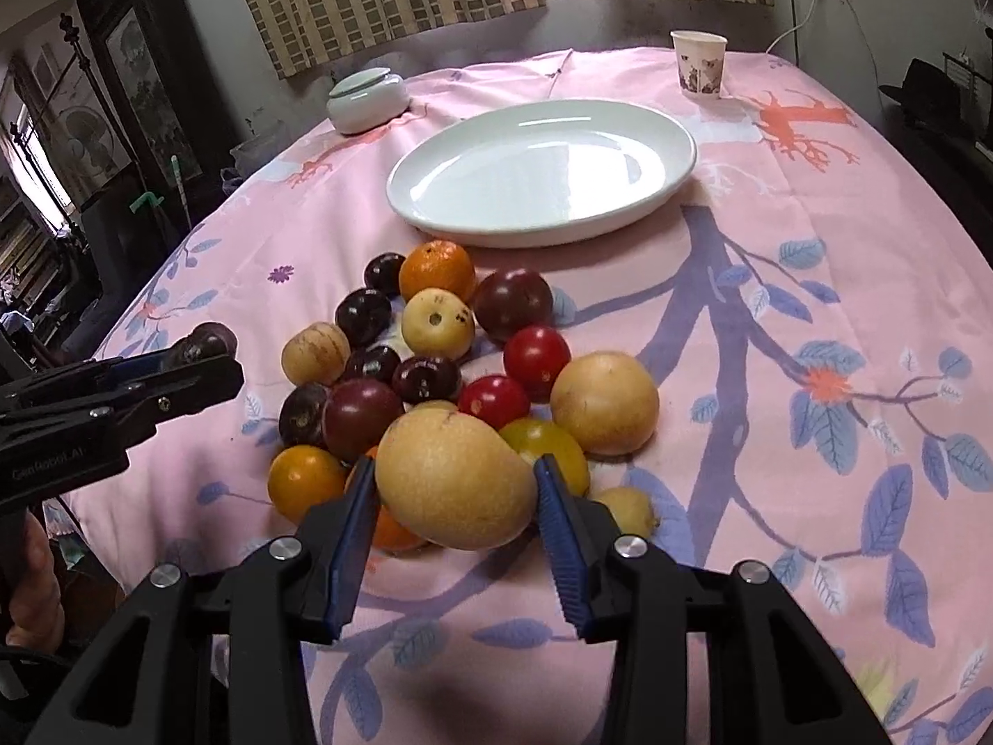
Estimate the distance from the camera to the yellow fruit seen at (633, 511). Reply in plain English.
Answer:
The camera depth at the yellow fruit seen at (633, 511) is 13.4 centimeters.
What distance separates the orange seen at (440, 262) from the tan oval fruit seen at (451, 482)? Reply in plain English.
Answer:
The orange seen at (440, 262) and the tan oval fruit seen at (451, 482) sit about 16.5 centimeters from each other.
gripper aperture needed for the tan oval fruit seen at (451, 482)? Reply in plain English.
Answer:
To grasp the tan oval fruit seen at (451, 482), the gripper must open about 4.6 centimeters.
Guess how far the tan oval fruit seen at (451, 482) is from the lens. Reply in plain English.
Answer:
The z-distance from the camera to the tan oval fruit seen at (451, 482) is 10.1 centimeters.
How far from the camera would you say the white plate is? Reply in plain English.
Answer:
The white plate appears at a camera distance of 33.9 centimeters.
